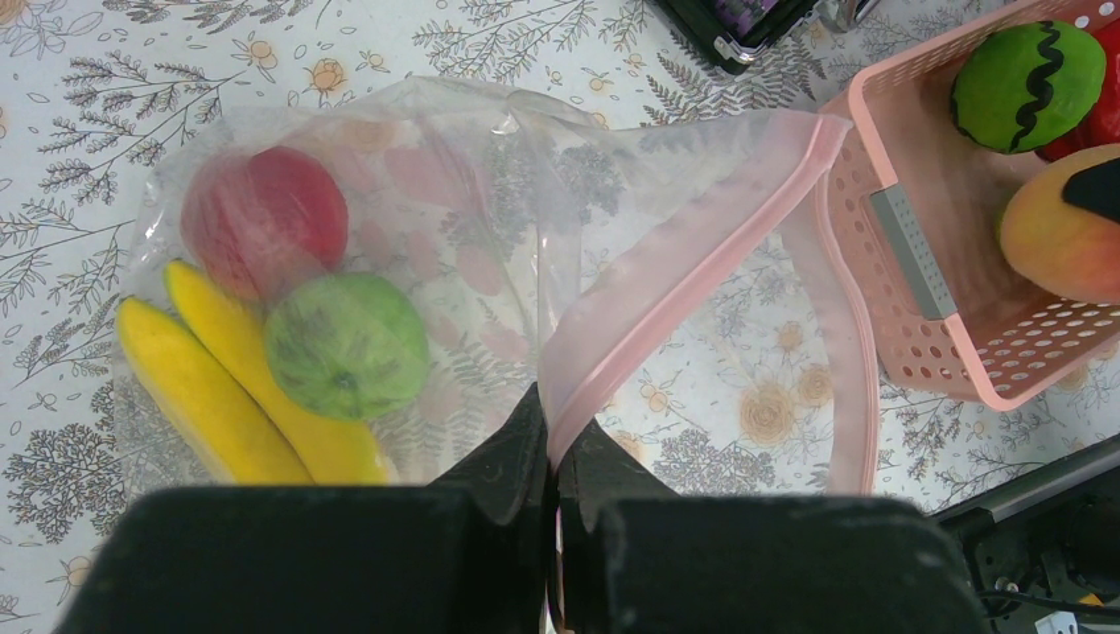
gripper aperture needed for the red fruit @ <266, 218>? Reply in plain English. Best guess: 75 millimetres.
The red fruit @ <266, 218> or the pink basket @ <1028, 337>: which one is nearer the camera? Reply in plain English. The closer one is the red fruit.
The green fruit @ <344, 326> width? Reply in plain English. That'd be about 73 millimetres.
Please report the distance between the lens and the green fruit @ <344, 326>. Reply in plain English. Close to 263 millimetres.
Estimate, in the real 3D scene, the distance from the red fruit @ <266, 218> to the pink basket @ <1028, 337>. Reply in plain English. Around 459 millimetres, point to point.
